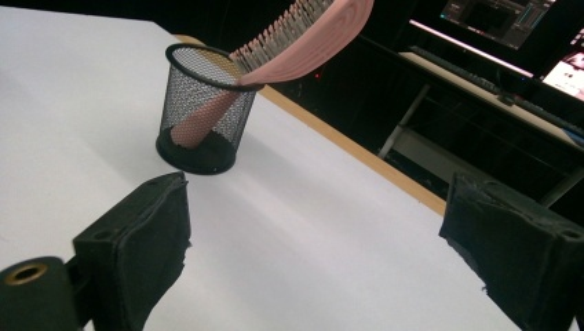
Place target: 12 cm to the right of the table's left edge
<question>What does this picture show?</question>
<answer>A pink hairbrush stands in a black mesh cup on a white tabletop, with two dark gripper fingers in the foreground and screens in the background.</answer>
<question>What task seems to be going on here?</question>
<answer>It looks like the task involves putting a hairbrush into a mesh holder or taking it out.</answer>
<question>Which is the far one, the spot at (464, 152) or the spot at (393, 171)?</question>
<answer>The spot at (464, 152).</answer>
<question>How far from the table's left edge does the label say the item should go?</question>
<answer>The label says 12 cm.</answer>
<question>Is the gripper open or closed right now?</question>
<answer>The gripper is open.</answer>
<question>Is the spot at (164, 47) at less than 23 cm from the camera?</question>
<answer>No.</answer>
